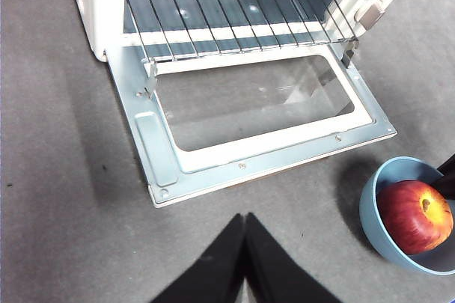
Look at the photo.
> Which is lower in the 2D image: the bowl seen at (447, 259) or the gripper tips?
The bowl seen at (447, 259).
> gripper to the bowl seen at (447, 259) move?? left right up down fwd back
20.1 cm right, then 15.9 cm down, then 17.2 cm forward.
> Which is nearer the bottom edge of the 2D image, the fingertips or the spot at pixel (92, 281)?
The spot at pixel (92, 281).
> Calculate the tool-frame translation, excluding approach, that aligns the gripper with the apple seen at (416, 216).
16.6 cm right, then 11.5 cm down.
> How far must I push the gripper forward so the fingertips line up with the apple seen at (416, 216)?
18.1 cm.
